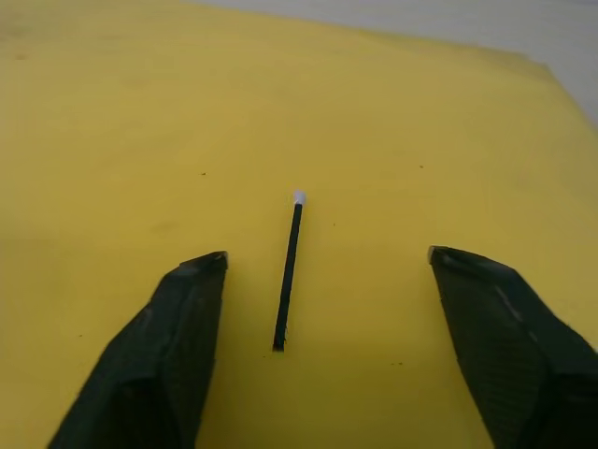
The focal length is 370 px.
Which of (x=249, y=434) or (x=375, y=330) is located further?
(x=375, y=330)

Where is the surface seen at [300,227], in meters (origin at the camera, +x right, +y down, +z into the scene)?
(0.001, 0.001, 0.120)

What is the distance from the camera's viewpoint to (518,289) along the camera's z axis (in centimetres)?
7.3

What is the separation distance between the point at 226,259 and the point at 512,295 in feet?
0.237

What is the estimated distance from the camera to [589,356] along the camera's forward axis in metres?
0.060

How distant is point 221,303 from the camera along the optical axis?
98 millimetres

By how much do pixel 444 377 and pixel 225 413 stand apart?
0.050 metres

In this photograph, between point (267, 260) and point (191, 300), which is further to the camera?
point (267, 260)

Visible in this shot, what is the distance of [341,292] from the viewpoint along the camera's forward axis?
0.104 metres

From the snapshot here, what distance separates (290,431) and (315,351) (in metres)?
0.020

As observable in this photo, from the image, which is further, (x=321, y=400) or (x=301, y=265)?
(x=301, y=265)

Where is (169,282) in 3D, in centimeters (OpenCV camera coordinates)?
(-3.0, 1.4, 8.5)

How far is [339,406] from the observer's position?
8.2 cm

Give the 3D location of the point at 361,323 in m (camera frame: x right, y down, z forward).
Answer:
(0.017, 0.027, 0.098)

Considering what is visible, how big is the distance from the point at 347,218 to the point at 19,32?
0.215m

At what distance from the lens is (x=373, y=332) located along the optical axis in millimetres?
96

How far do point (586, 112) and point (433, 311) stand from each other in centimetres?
21.0

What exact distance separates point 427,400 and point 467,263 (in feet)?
0.109

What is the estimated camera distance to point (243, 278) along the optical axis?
4.12 inches

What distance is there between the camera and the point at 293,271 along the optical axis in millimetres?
108

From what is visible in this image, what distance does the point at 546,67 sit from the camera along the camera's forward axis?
266mm
